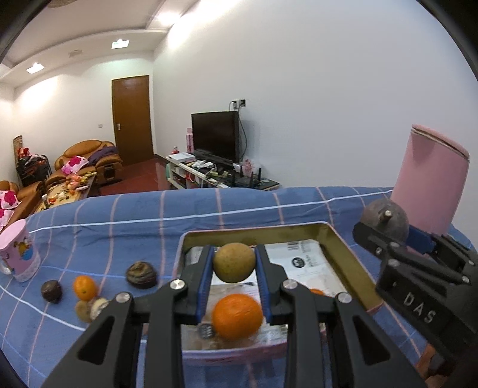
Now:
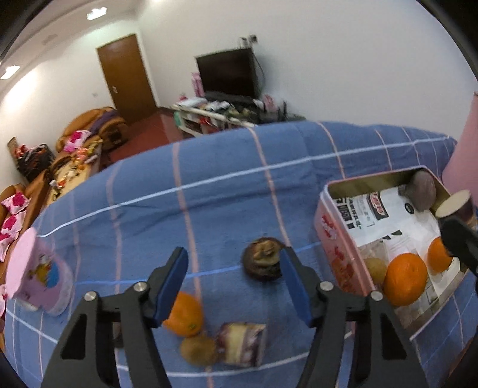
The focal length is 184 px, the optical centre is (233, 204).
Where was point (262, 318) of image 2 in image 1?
hidden
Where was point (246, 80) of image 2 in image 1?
[229, 143]
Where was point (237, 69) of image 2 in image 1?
[223, 131]
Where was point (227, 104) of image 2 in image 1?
[210, 164]
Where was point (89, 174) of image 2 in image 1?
[75, 200]
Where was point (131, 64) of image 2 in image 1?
[138, 105]
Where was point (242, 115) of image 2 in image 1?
[221, 177]
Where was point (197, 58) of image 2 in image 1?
[192, 115]
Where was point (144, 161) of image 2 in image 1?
[99, 201]
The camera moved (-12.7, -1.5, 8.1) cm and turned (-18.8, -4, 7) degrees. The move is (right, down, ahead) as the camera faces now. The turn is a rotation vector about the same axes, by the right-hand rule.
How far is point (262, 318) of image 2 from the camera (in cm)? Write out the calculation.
Same point in image 1: hidden, so can't triangulate
Estimated depth ≈ 12.6 cm
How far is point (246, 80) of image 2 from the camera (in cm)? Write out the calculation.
Same point in image 1: (229, 143)
Lens distortion: too large to triangulate
Estimated depth ≈ 121.6 cm
